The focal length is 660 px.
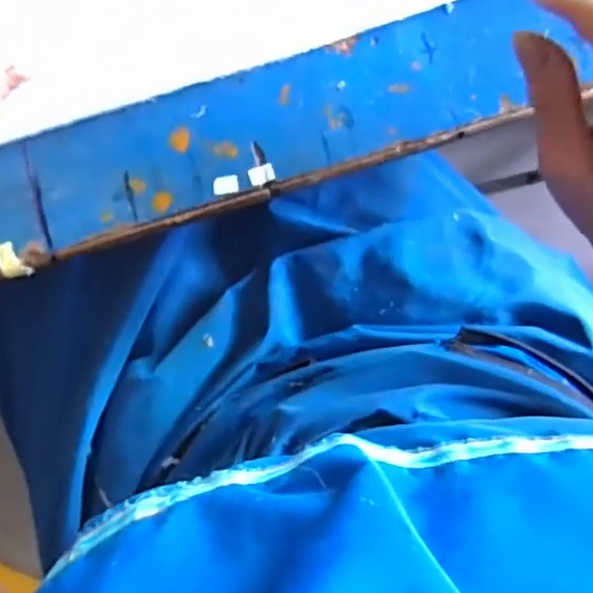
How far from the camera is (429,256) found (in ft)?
1.260

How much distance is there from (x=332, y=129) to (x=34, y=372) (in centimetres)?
24.1

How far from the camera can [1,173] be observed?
1.077 ft

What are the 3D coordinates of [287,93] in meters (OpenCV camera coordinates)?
(-0.004, -0.103, 0.325)

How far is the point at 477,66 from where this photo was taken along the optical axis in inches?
12.75

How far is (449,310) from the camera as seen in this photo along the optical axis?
0.383 m

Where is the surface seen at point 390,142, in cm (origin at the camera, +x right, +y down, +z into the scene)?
(4.8, -7.9, 32.8)

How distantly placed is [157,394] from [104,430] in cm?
3.9

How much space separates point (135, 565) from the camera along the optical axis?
0.217m

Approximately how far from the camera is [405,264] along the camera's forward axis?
1.257 feet

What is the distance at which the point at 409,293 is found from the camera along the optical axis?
0.382m

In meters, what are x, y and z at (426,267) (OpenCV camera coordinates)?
(0.076, -0.018, 0.382)

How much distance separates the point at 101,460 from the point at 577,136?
0.986 ft

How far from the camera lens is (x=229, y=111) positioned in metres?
0.326

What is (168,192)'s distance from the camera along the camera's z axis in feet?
1.076
